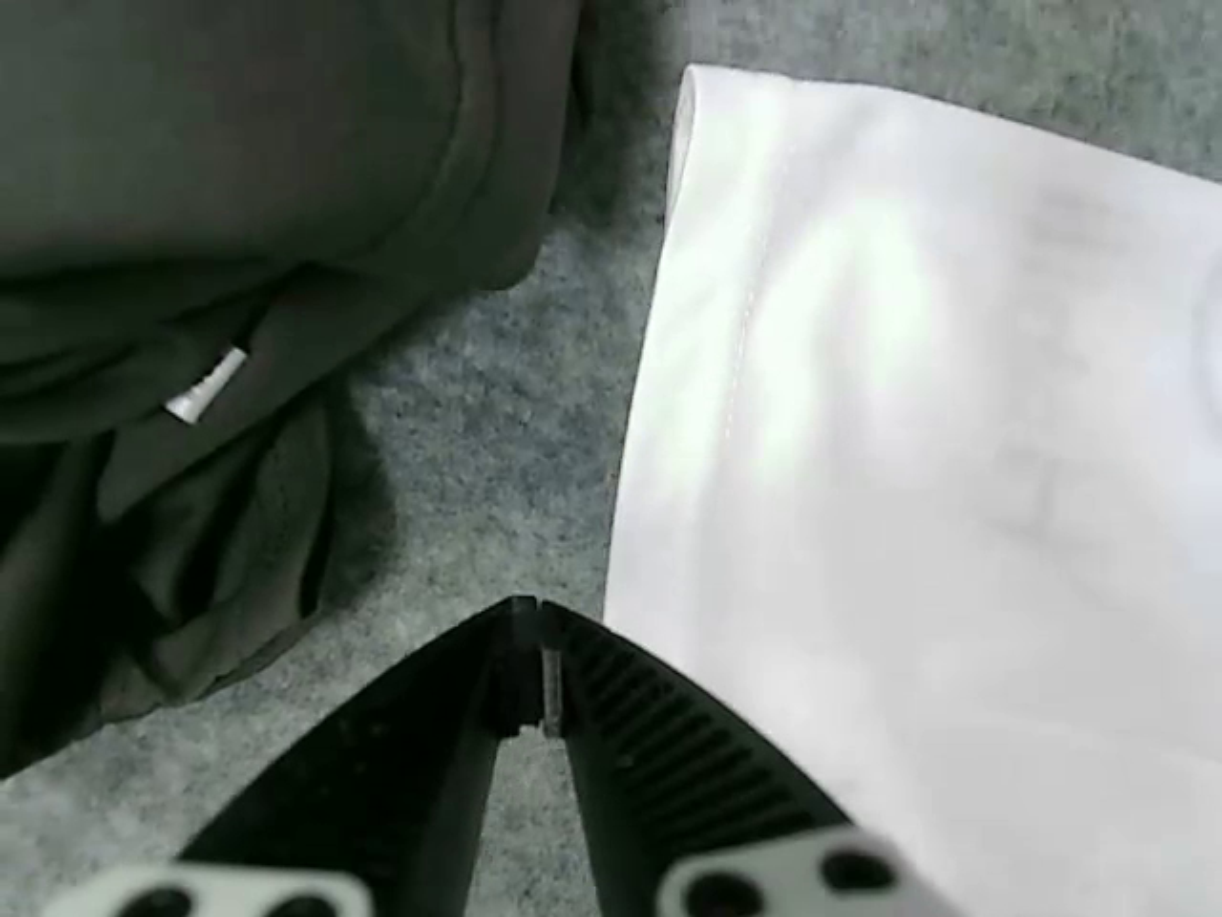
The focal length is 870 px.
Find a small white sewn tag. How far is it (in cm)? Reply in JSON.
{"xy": [199, 388], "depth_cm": 13.3}
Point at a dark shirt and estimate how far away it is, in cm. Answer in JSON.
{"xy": [228, 115], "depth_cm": 8.0}
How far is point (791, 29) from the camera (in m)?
0.157
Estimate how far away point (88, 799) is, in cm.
16.2
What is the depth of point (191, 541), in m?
0.149
